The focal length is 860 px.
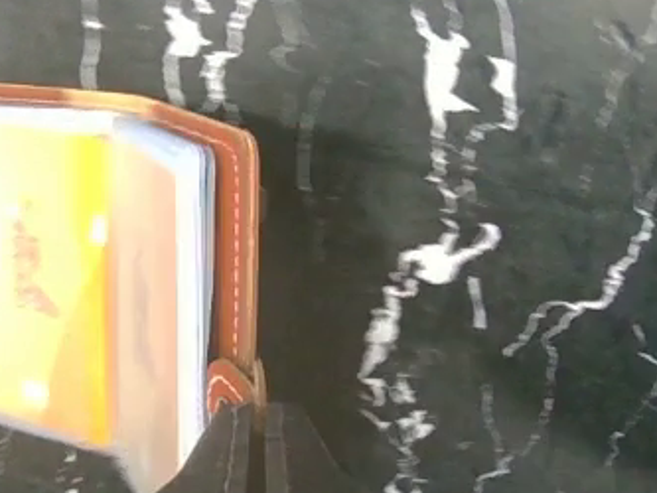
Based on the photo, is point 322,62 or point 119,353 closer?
point 322,62

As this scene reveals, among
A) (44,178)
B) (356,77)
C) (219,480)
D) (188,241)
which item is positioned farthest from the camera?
(44,178)

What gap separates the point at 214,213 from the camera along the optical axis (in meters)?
0.165

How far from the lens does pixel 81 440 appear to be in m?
0.234

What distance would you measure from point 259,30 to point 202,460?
0.117 metres

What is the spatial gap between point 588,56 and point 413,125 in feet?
0.123

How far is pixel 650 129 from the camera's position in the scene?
0.165 meters

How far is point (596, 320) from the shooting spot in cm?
17.6

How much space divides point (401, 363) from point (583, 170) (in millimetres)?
59

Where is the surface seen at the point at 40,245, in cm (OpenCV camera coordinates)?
(-7.6, 0.0, 22.2)

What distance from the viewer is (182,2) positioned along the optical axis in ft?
0.674

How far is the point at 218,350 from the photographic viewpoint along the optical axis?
0.553 feet

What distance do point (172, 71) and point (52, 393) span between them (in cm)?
9.5

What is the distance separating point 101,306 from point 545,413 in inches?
4.39

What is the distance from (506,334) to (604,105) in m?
0.051

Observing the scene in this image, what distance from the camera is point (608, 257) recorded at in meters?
0.173

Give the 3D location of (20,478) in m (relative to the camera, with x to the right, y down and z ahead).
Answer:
(-0.102, 0.076, 0.271)

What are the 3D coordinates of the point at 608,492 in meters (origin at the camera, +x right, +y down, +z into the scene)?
(0.059, 0.052, 0.182)

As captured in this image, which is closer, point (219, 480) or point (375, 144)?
point (219, 480)

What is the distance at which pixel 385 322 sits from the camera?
0.649 ft

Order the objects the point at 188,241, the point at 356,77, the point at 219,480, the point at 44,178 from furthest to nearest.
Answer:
1. the point at 44,178
2. the point at 356,77
3. the point at 188,241
4. the point at 219,480

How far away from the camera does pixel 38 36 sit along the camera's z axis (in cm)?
22.8

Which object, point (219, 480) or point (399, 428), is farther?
point (399, 428)
